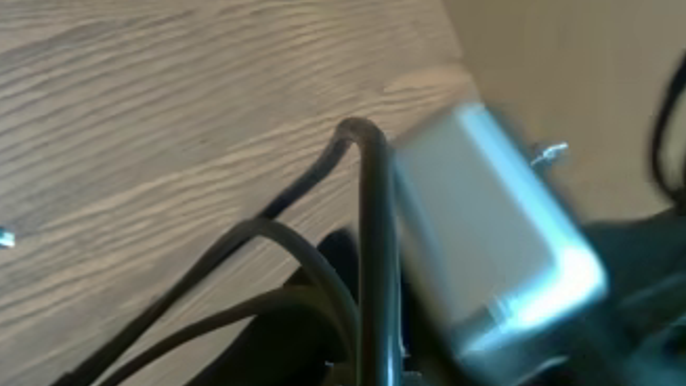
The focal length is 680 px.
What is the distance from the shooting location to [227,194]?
21.77 inches

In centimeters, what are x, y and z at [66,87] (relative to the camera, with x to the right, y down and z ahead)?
(-18.4, -7.1, 46.3)

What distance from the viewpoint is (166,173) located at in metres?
0.511

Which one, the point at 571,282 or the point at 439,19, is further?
the point at 439,19

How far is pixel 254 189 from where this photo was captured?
58.0cm

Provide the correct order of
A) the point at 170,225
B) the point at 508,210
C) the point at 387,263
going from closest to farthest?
the point at 387,263
the point at 508,210
the point at 170,225

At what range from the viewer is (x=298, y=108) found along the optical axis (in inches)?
25.69

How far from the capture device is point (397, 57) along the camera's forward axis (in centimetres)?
82.6

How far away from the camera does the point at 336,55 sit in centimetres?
72.4

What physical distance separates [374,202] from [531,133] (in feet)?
3.004

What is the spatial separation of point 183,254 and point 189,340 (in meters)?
0.061

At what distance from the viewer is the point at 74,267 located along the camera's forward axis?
1.437ft

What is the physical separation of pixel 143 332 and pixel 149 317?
14 millimetres

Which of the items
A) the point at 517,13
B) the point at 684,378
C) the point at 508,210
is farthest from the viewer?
the point at 517,13

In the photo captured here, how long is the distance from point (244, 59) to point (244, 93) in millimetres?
33

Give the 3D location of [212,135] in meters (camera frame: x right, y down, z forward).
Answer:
(-0.104, -0.047, 0.556)

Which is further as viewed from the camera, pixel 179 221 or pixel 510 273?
pixel 179 221

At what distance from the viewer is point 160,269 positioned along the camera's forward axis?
48.8 centimetres

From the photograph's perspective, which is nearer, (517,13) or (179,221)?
(179,221)

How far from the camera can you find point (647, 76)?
86.4 centimetres

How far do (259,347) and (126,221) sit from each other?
0.326 meters

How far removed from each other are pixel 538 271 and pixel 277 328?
3.40 inches

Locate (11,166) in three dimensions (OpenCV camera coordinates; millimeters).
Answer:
(-199, -16, 422)
